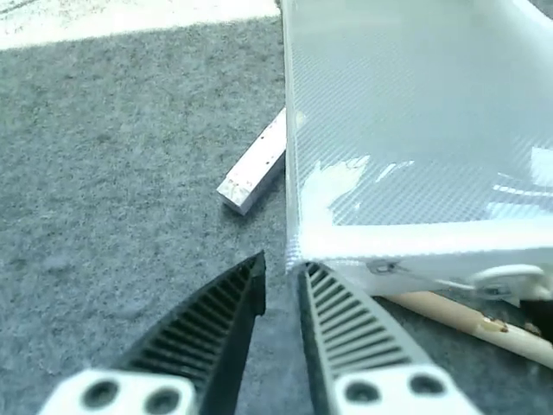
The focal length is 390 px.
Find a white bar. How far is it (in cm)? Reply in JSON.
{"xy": [255, 165], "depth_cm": 19.4}
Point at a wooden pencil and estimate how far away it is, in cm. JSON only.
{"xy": [467, 316], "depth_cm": 16.3}
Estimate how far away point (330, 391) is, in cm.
7.5
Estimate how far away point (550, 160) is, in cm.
17.9
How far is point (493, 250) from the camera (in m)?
0.109
